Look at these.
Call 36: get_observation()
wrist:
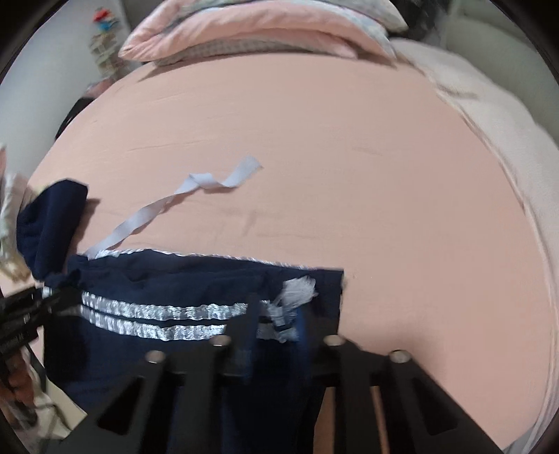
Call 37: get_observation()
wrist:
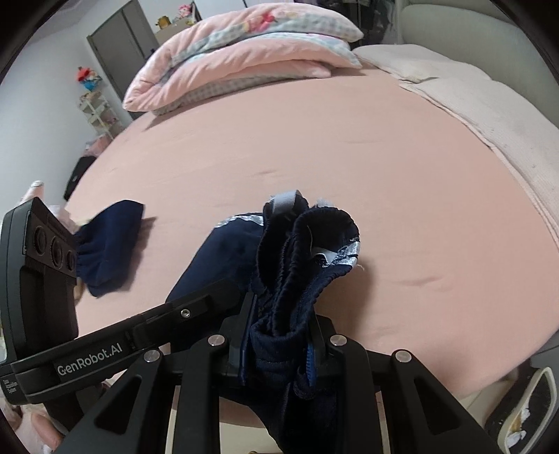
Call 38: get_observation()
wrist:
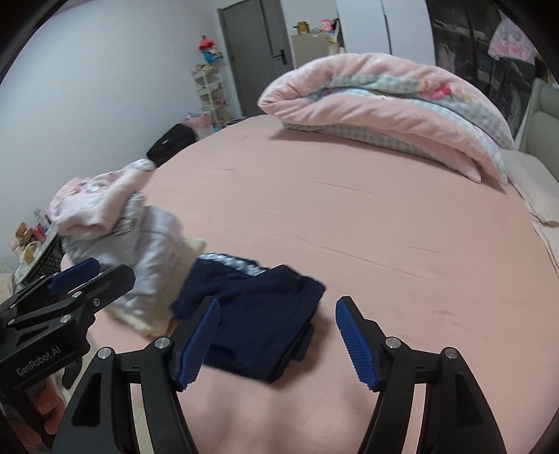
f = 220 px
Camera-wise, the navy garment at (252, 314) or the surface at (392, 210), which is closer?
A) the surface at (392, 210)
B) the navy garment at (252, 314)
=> B
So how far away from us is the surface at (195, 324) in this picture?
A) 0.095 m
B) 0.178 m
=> A
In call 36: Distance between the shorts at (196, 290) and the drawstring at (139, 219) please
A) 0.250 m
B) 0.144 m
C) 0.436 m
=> B
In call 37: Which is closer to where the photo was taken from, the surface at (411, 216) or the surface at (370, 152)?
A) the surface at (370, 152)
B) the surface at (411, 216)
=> B
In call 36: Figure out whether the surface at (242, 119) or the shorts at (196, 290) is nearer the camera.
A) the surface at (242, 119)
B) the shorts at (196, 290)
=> B
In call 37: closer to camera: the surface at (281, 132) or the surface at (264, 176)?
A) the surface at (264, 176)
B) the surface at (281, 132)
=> A
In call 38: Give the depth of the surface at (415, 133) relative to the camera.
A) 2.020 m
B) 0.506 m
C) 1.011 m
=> B
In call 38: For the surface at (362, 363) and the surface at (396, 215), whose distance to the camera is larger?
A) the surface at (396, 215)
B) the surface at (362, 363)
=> A
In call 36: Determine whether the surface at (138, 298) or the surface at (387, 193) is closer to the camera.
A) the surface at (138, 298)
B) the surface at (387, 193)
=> A
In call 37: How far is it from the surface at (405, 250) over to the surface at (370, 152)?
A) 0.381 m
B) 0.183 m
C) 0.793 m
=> B
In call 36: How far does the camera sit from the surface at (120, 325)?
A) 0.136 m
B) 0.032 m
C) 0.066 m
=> A
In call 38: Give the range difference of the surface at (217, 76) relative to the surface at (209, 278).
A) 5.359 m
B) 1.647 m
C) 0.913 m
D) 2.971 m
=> B
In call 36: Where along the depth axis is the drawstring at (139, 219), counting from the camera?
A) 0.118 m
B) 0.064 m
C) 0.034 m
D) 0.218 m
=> D
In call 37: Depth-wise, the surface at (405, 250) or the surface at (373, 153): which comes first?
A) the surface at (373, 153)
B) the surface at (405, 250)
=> B
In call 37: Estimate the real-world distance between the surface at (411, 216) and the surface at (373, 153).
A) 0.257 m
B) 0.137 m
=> B
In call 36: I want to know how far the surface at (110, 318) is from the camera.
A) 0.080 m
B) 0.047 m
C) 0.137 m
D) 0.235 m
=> C
